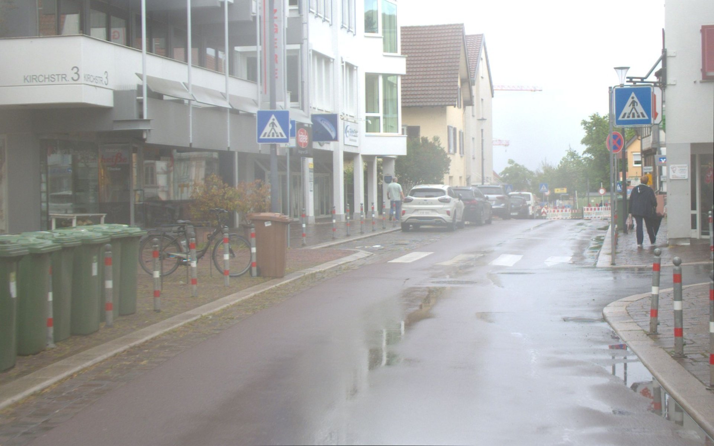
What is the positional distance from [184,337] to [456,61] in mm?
62089

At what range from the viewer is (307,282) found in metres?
21.0

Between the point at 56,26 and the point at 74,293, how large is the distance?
67.0ft

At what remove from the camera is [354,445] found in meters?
7.76

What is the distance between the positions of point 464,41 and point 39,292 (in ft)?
215

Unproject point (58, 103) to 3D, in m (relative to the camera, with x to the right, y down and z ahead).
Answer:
(-6.20, -2.39, 26.64)

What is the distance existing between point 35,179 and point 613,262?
1277cm

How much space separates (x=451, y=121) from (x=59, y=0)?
4290 centimetres

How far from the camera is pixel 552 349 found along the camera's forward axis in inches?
486

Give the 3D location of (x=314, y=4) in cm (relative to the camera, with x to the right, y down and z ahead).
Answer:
(-147, -784, 4702)

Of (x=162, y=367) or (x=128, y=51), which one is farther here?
(x=128, y=51)

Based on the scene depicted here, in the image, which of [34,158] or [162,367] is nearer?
[162,367]

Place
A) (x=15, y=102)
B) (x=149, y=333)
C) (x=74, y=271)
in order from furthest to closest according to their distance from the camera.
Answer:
(x=15, y=102)
(x=149, y=333)
(x=74, y=271)

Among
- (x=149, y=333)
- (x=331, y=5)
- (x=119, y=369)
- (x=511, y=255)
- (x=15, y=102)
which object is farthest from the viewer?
(x=331, y=5)

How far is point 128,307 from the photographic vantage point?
14853 millimetres

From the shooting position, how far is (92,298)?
12.9 meters

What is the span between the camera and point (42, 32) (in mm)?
28455

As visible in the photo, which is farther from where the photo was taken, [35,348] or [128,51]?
[128,51]

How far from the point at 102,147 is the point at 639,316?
742 inches

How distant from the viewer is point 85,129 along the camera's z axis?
92.7 feet

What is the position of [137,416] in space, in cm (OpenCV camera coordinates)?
(-148, 134, 869)

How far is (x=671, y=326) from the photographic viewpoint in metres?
13.4

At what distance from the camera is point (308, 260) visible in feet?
86.4
